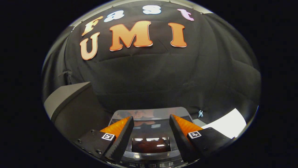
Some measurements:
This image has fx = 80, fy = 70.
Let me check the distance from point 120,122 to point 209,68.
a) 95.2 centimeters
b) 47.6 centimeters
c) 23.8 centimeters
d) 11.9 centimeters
a
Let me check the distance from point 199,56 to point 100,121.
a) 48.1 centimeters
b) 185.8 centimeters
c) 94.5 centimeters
c
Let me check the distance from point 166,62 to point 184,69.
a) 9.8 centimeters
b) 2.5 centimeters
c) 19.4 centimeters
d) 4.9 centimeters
c
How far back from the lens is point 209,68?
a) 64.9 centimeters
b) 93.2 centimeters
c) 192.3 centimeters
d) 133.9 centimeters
a
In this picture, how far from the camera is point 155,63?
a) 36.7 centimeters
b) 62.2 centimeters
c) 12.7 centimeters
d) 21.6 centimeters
b
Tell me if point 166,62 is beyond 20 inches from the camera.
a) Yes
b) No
a
